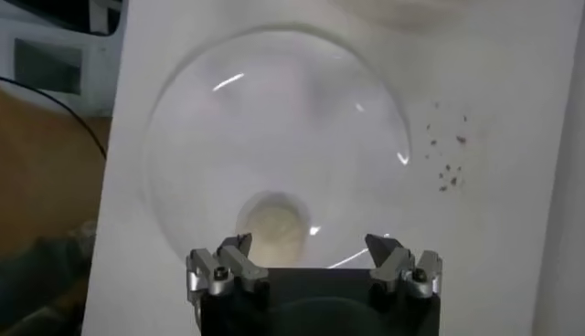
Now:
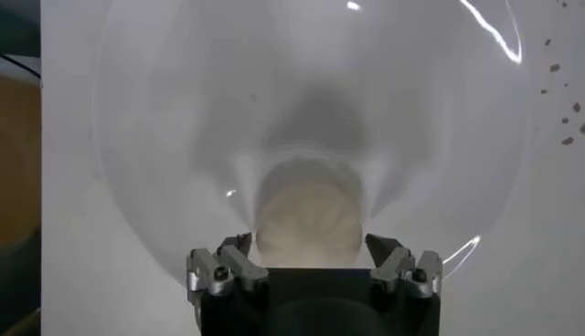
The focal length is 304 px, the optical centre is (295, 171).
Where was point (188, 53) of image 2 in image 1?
[204, 122]
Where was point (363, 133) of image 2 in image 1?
[310, 177]
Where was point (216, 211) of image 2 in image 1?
[213, 221]
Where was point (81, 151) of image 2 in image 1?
[130, 178]
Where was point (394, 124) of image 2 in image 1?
[330, 172]
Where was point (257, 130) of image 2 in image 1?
[243, 171]
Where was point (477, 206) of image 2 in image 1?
[384, 228]
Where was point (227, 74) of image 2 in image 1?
[227, 136]
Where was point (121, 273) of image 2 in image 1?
[145, 260]
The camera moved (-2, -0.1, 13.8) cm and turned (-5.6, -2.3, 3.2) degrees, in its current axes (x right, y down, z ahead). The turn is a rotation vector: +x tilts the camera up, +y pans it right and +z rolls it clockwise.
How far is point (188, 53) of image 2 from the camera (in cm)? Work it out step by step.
In image 1: (204, 122)
Lens distortion: small
Corrected for the turn = (204, 122) rotated by (5.6, 2.3, -3.2) degrees = (212, 97)
Shift in y = 97 - 53 = 44 px
Pixels from centre = 97 - 171 = -74 px
Depth = (focal length × move down - pixels from centre × move ahead) / shift = (304 × (-0.1) - (-74) × 13.8) / 44 = (-30.4 - (-1021.2)) / 44 = 990.8 / 44 = 22.5 cm
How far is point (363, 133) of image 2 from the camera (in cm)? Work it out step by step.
In image 1: (310, 177)
Lens distortion: small
Corrected for the turn = (310, 177) rotated by (5.6, 2.3, -3.2) degrees = (322, 146)
Shift in x = 322 - 363 = -41 px
Pixels from centre = 322 - 295 = 27 px
Depth = (focal length × move right - pixels from centre × move ahead) / shift = (304 × (-2) - 27 × 13.8) / (-41) = (-608 - 372.6) / (-41) = -980.6 / (-41) = 23.9 cm
